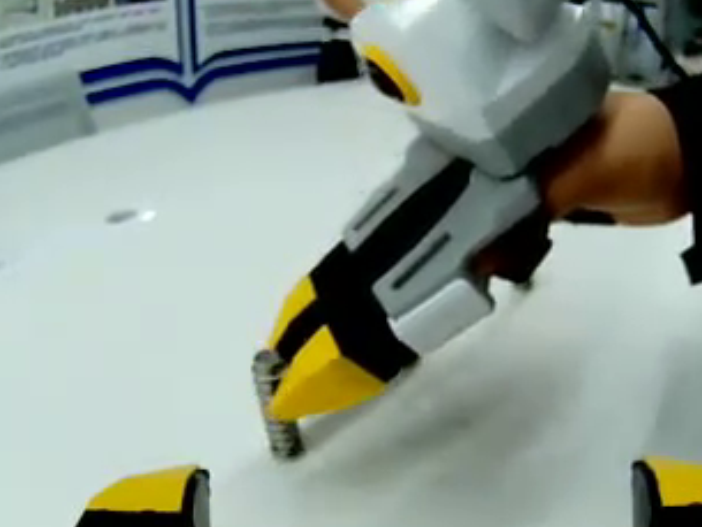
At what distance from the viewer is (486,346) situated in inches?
11.30

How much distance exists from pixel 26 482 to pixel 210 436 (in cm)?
11.0

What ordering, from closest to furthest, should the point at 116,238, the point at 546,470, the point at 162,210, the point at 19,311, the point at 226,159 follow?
the point at 546,470 < the point at 19,311 < the point at 116,238 < the point at 162,210 < the point at 226,159

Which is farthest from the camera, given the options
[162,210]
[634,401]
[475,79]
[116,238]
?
[162,210]

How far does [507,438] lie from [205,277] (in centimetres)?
25.9

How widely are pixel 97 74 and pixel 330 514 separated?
7.448 feet

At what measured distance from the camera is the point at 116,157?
0.743 m

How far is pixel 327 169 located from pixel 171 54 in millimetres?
1949

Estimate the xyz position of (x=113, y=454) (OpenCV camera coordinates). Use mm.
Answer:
(-126, 99, 219)

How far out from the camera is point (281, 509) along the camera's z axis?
194 millimetres

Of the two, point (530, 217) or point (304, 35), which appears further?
point (304, 35)

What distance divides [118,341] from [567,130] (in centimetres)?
29.7

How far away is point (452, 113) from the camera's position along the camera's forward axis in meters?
0.144

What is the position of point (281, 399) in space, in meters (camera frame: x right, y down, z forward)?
(-0.028, 0.053, 0.184)

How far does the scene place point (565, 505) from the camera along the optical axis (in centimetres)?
18.1

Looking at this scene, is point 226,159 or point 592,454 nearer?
point 592,454

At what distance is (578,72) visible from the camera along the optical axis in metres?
0.134

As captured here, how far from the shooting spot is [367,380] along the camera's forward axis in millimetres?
175

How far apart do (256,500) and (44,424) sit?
14.1 centimetres

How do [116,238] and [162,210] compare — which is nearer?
[116,238]

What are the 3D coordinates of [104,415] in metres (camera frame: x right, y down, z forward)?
(-0.142, 0.086, 0.243)

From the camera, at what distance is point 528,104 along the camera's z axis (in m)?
0.134

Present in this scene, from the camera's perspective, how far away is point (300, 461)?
21.8cm
